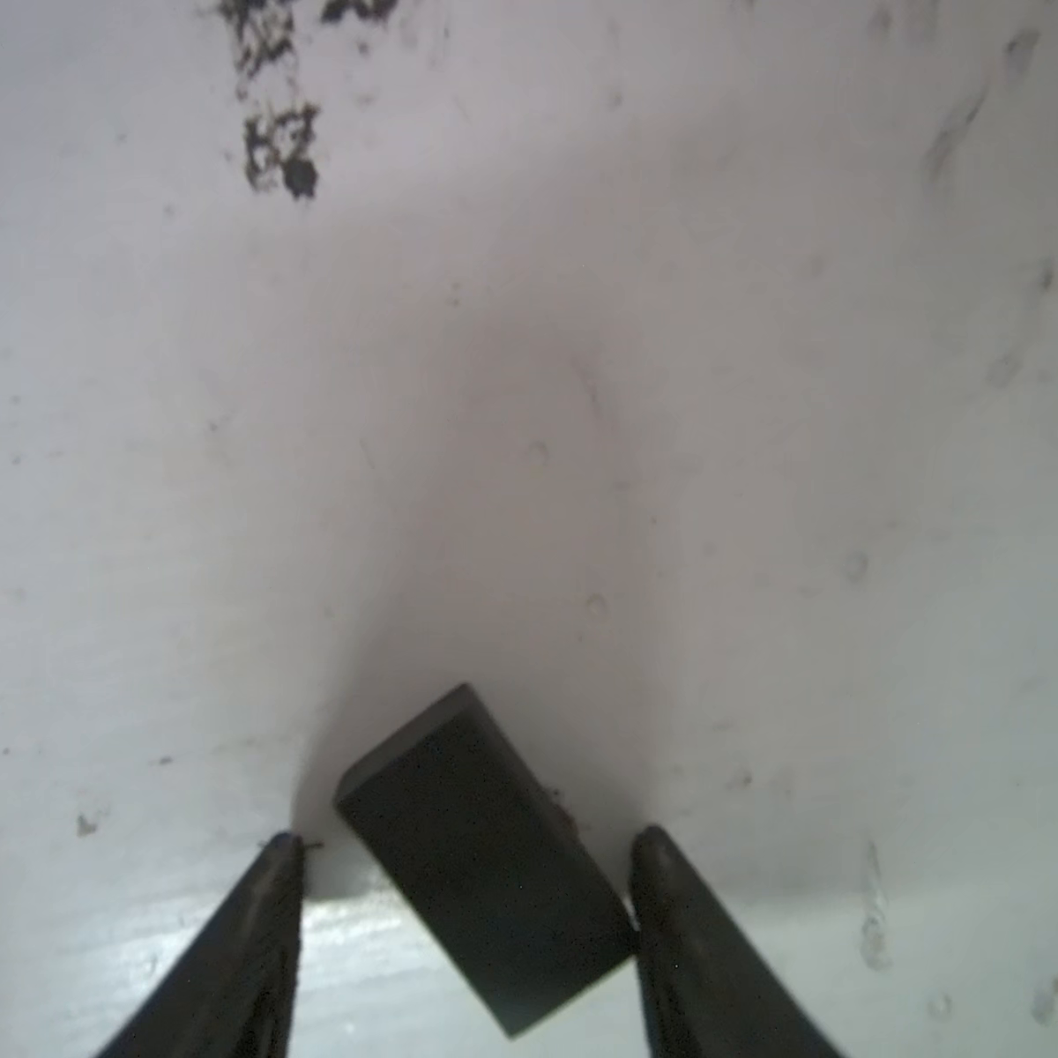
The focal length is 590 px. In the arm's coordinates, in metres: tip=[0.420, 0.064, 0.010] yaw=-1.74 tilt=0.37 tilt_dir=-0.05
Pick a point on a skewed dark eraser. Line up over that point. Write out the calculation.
Skewed dark eraser: at (479, 869)
Spot straight below the gripper: (470, 863)
Offset right in the image ≈ 0.002 m
Offset up in the image ≈ 0.004 m
Image right, in the arm's axes = (cos(yaw), sin(yaw)) = (cos(-1.74), sin(-1.74)) = (-0.168, -0.986)
Image up, in the arm's axes = (-sin(yaw), cos(yaw)) = (0.986, -0.168)
Move = offset right × image right + offset up × image up = 0.002 × (-0.168, -0.986) + 0.004 × (0.986, -0.168) = (0.004, -0.003) m
Goal = tip + move = (0.420, 0.064) + (0.004, -0.003) = (0.424, 0.061) m
Length of the move = √(0.004² + (-0.003)²) = 0.005 m
Already lined up (within 0.02 m)? 0.005 < 0.02, so yes
